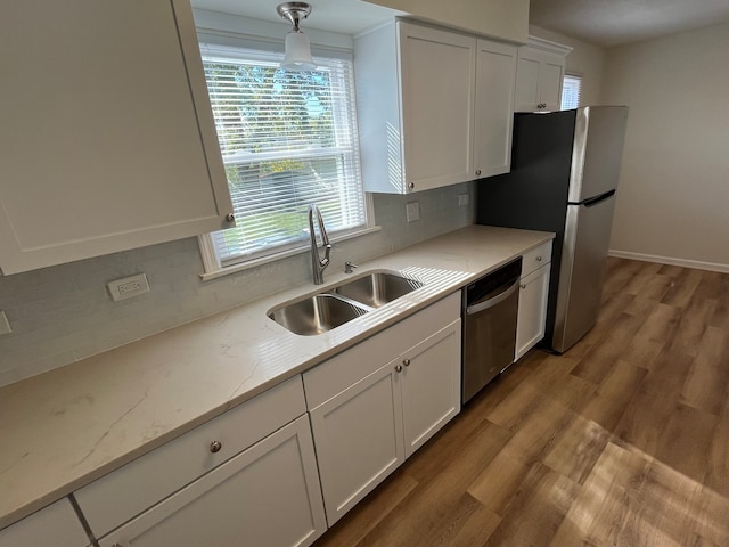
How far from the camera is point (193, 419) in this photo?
94 centimetres

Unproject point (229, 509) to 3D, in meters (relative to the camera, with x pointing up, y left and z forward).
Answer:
(-0.72, 0.41, 1.10)

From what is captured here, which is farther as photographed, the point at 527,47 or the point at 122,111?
the point at 527,47

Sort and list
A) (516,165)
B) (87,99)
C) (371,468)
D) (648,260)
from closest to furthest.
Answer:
(87,99)
(371,468)
(516,165)
(648,260)

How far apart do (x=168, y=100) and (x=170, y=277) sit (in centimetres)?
68

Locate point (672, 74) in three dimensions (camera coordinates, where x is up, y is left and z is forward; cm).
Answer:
(205, -318, 370)

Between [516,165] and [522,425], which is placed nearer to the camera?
[522,425]

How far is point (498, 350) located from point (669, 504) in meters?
0.96

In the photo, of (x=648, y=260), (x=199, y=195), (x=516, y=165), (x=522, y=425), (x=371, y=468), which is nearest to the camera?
(x=199, y=195)

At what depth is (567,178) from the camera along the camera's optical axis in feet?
7.25

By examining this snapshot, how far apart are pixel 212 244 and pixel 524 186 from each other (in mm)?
2023

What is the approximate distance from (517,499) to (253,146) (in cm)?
196

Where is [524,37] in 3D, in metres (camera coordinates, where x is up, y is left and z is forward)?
(1.40, -0.95, 2.13)

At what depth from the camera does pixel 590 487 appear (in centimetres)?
163

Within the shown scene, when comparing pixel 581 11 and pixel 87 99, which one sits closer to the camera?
pixel 87 99

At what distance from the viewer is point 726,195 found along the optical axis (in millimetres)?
3668

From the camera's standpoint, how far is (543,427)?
1982mm

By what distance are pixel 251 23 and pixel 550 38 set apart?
119 inches

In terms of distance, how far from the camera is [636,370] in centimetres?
240

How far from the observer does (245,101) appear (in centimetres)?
153

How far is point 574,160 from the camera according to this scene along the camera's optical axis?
7.07 ft

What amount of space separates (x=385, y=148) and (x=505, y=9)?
3.47ft

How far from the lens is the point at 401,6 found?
58.7 inches
